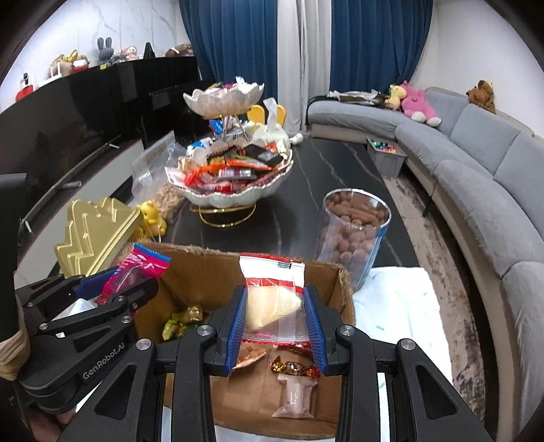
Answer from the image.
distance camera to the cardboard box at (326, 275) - 19.4 cm.
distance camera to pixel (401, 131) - 126.2 cm.
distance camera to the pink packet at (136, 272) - 14.3 cm.
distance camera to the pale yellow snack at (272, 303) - 11.4 cm.
